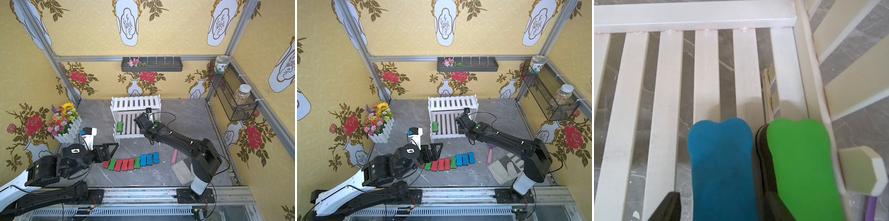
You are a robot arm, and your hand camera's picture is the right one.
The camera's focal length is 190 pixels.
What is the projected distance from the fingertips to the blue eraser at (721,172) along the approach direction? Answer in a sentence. For the fingertips to be even with the blue eraser at (721,172), the arm must advance 1.5 cm.
